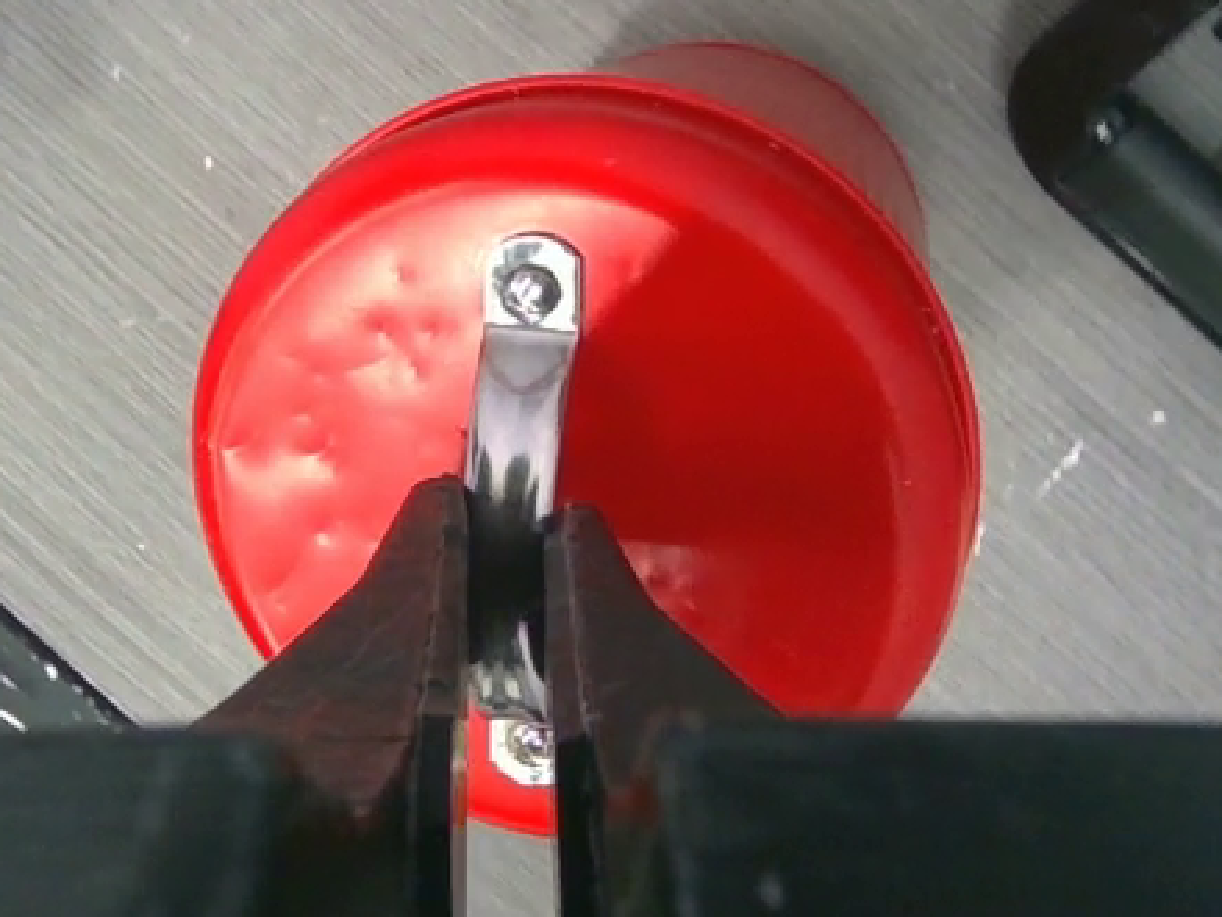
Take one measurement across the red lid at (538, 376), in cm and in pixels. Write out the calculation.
Real size: about 9.6 cm
Edges: (211, 340), (973, 424)
Size in the image = sqrt((973 - 211)^2 + (424 - 340)^2) = 767 px
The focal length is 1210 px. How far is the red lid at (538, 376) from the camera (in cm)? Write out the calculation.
Depth = focal length * real size / size in the image = 1210 * 9.6 / 767 = 15.1 cm
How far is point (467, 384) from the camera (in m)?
0.148
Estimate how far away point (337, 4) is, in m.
0.304
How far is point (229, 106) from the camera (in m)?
0.320
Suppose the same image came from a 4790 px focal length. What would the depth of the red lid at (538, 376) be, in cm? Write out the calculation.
Depth = focal length * real size / size in the image = 4790 * 9.6 / 767 = 60.0 cm
